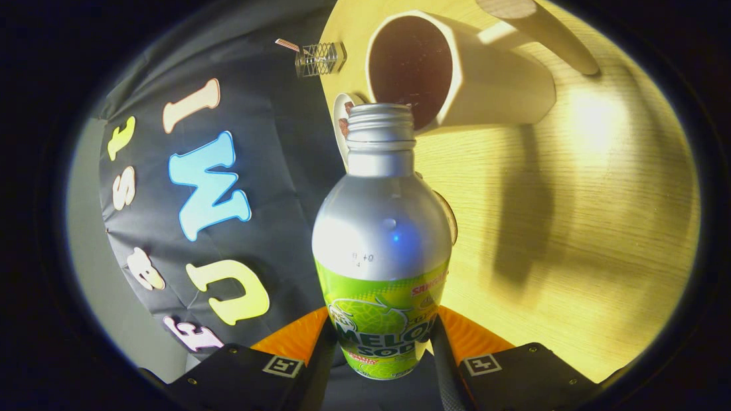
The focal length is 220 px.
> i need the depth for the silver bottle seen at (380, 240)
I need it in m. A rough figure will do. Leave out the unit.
0.07
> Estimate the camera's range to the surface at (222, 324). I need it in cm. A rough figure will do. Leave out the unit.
61
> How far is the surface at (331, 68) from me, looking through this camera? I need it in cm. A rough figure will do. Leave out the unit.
41
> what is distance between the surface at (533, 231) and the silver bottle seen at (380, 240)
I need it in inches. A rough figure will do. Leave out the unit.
7
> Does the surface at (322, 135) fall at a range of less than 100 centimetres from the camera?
Yes.
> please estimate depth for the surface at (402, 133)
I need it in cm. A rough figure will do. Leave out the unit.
8
